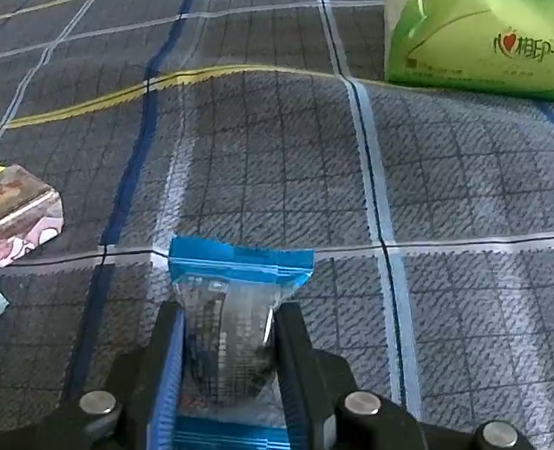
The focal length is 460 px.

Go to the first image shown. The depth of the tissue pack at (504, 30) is 18.0 cm.
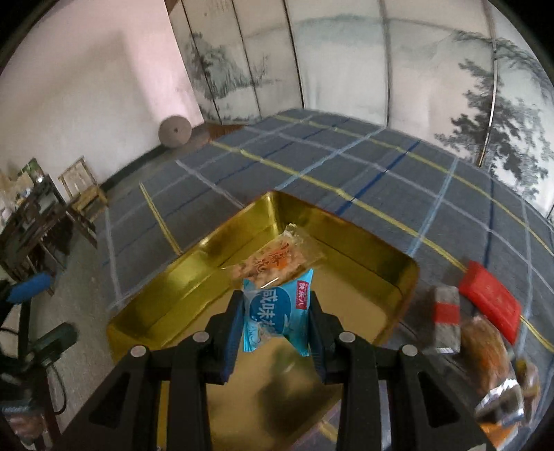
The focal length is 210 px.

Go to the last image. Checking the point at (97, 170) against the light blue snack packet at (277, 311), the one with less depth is the light blue snack packet at (277, 311).
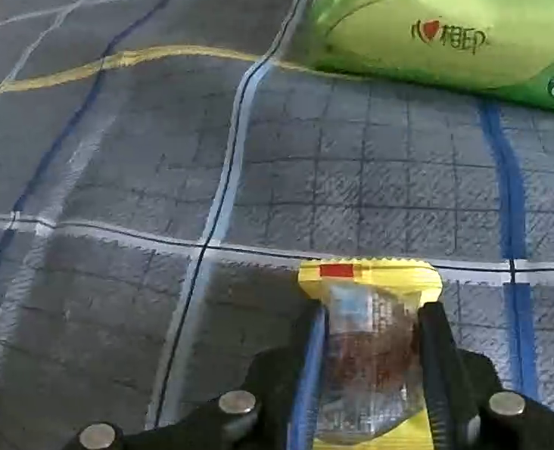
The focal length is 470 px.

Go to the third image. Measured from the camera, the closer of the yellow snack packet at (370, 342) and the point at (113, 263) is the yellow snack packet at (370, 342).
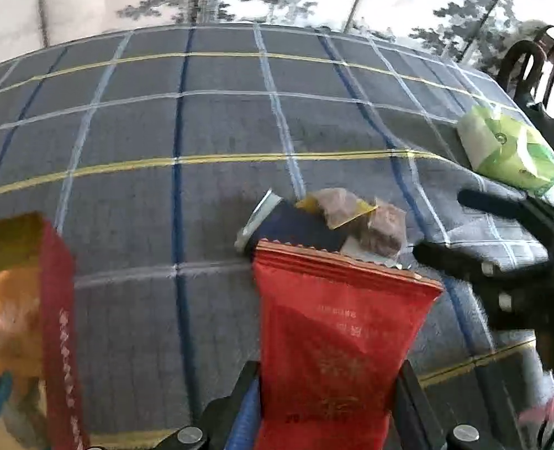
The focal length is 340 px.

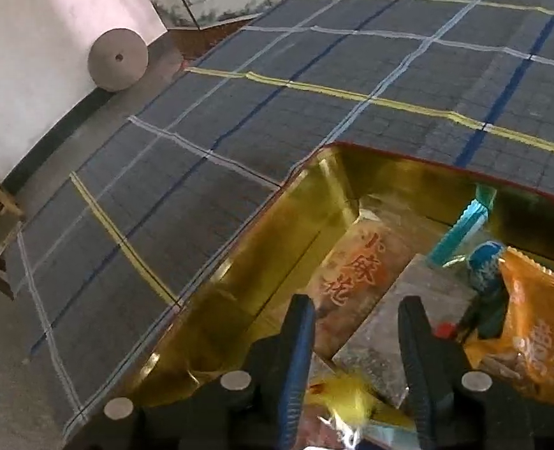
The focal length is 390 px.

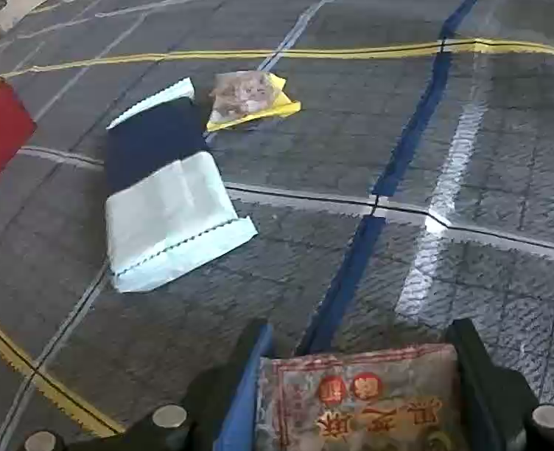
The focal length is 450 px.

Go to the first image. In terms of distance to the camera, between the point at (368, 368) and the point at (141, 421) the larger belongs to the point at (368, 368).
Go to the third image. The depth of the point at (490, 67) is 16.4 cm.
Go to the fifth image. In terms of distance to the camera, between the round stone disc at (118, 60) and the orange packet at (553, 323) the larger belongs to the round stone disc.
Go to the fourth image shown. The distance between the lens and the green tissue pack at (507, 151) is 33.5 cm.
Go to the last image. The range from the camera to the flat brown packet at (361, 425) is 9.4 cm.
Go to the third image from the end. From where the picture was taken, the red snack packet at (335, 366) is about 9.1 cm away.
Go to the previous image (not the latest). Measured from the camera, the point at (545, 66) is 25.0 cm away.
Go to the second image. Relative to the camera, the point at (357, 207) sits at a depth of 26.5 cm.
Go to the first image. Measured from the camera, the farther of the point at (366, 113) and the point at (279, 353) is the point at (366, 113).
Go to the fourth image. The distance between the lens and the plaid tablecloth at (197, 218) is 26.0 cm.
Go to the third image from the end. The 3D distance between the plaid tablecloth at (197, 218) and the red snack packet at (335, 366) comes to 19.2 cm.
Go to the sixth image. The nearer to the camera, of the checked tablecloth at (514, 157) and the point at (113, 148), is the checked tablecloth at (514, 157).
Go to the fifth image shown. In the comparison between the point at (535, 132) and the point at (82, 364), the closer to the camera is the point at (535, 132).
